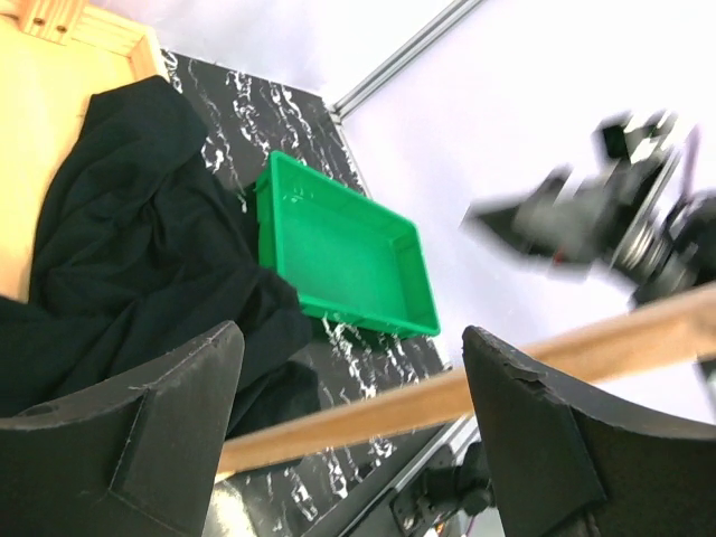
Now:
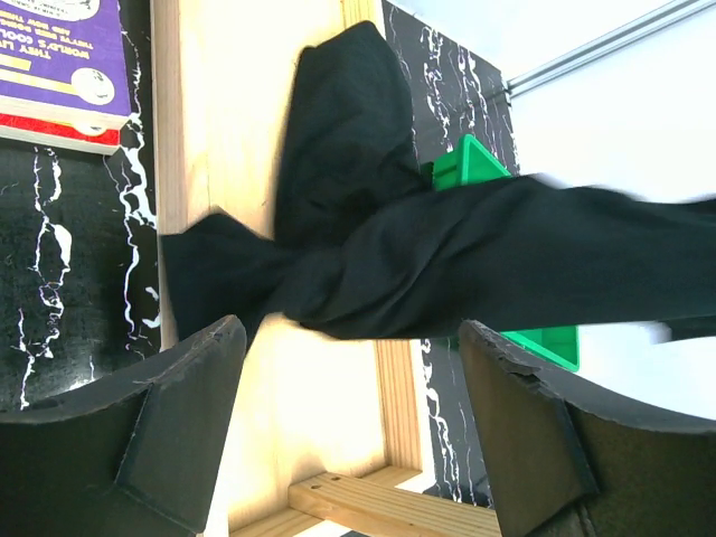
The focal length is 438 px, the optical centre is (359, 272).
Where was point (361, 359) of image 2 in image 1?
hidden
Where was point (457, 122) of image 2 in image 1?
[278, 145]
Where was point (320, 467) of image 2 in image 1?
hidden
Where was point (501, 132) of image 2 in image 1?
[331, 147]
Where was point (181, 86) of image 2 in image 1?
out of view
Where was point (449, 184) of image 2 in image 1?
[266, 195]
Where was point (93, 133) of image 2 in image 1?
out of view
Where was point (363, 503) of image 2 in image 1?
hidden
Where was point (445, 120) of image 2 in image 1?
[265, 145]
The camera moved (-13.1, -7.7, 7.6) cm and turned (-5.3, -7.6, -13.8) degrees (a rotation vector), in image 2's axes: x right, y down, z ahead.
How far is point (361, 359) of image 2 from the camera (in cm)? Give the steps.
In image 1: hidden, so can't triangulate
Depth by eye ≈ 44.6 cm
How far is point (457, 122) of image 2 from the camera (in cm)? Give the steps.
In image 1: (278, 145)
Lens distortion: small
With the camera's turn undone = (278, 145) rotated by (5.3, 7.6, 13.8) degrees = (373, 93)
Shift in x = 373 - 457 = -84 px
Pixels from centre = 373 - 359 = 14 px
Depth = (focal length × move right - pixels from centre × move ahead) / shift = (438 × (-13.1) - 14 × 7.6) / (-84) = (-5737.8 - 106.4) / (-84) = -5844.2 / (-84) = 69.6 cm
